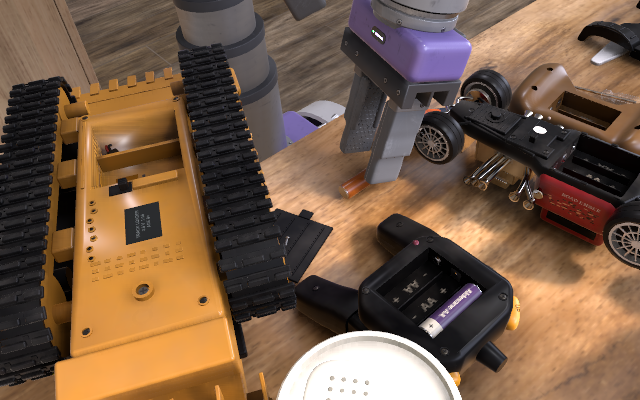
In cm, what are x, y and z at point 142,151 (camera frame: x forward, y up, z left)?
(37.1, 3.2, 11.5)

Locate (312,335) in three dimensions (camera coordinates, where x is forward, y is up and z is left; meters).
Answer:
(0.408, -0.097, 0.005)

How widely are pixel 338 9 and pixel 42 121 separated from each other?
2.082 metres

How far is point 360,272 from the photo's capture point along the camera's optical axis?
1.455 feet

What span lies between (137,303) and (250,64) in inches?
27.23

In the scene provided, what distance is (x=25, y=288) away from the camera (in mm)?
268

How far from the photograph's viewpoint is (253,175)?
30.9 cm

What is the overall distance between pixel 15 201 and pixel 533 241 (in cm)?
36.5

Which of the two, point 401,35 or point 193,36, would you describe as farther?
point 193,36

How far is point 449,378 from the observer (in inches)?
9.36

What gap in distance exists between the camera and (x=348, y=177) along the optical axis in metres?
0.519

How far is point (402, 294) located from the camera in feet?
1.265

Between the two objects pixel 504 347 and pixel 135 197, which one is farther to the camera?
pixel 504 347

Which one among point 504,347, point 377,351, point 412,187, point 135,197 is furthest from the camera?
point 412,187

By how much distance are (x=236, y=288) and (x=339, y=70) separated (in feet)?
5.871

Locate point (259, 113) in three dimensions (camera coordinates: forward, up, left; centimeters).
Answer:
(96.2, 14.6, 10.2)

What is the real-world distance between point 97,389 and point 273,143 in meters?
0.802

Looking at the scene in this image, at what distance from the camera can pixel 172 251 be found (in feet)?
0.953

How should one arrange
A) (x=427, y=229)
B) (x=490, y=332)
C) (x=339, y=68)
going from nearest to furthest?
(x=490, y=332)
(x=427, y=229)
(x=339, y=68)

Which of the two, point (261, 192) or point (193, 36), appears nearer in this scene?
point (261, 192)

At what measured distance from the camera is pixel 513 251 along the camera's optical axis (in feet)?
1.466

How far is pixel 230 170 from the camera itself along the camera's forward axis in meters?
0.310

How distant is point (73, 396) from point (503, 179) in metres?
0.375
